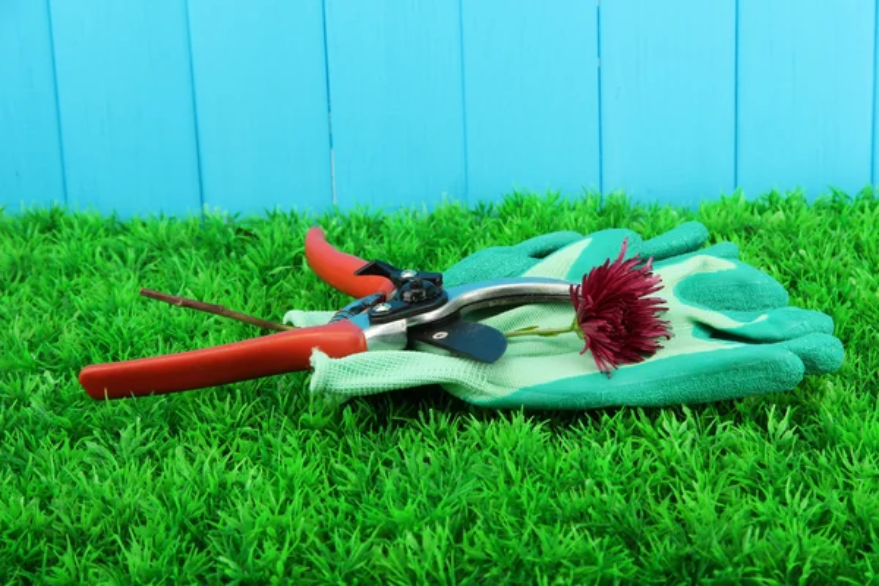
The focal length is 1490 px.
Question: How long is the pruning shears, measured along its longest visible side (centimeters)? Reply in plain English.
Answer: Around 21.6 cm, longest side.

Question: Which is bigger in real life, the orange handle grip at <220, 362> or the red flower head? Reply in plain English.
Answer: Probably the orange handle grip.

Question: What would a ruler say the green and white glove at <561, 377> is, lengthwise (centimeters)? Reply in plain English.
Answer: I make the green and white glove at <561, 377> about 22.2 cm.

